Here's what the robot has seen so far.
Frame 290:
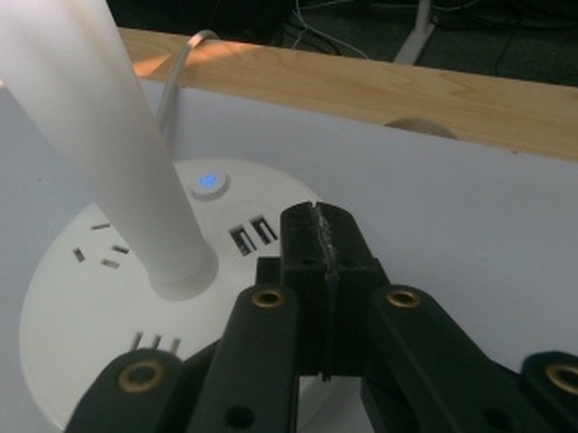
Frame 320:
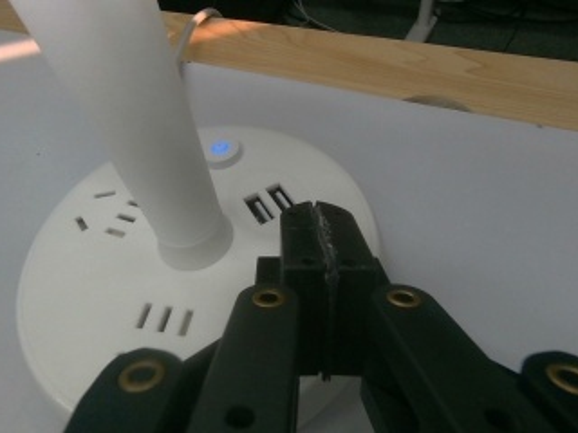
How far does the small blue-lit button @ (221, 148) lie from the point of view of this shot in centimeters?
14.8 centimeters

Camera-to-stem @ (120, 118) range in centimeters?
7.5 centimeters

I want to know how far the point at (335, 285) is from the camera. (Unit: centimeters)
7.6 centimeters

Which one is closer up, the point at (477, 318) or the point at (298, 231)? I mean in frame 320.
The point at (298, 231)

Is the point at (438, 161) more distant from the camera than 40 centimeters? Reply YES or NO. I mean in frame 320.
NO

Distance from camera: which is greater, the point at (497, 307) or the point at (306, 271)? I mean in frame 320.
The point at (497, 307)

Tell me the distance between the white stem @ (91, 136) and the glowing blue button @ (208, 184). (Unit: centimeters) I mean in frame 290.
8.0 centimeters

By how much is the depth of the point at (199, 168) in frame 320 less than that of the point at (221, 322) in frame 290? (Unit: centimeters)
2.3 centimeters

